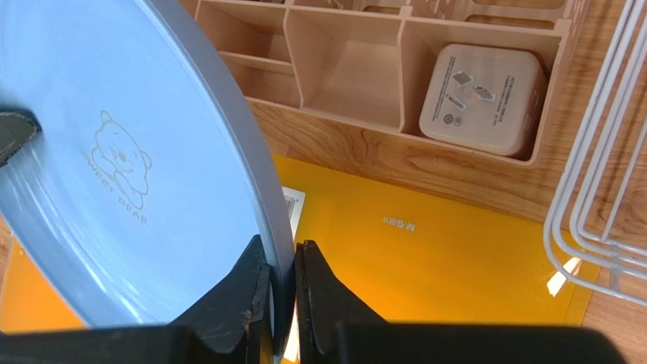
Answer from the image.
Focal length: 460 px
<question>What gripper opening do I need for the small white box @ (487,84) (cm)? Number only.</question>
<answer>6.3</answer>
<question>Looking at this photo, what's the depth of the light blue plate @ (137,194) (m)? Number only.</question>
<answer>0.192</answer>
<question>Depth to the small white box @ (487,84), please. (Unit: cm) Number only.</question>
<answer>25.9</answer>
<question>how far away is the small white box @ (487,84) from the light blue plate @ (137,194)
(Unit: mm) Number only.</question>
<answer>199</answer>
